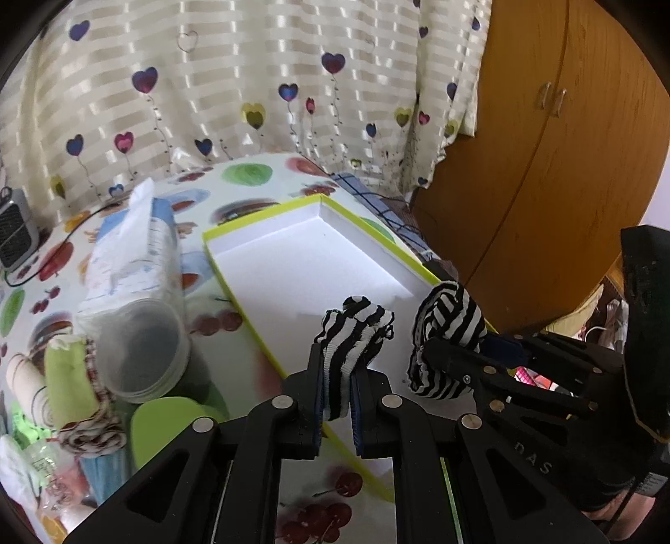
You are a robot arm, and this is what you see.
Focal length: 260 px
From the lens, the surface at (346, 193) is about thirty-eight centimetres away.
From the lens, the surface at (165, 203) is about twenty-two centimetres away.
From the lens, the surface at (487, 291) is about eighty-eight centimetres away.
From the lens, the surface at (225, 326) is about twenty centimetres away.
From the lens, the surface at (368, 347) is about eleven centimetres away.
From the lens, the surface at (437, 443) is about six centimetres away.
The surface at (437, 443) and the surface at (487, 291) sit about ninety-nine centimetres from each other.
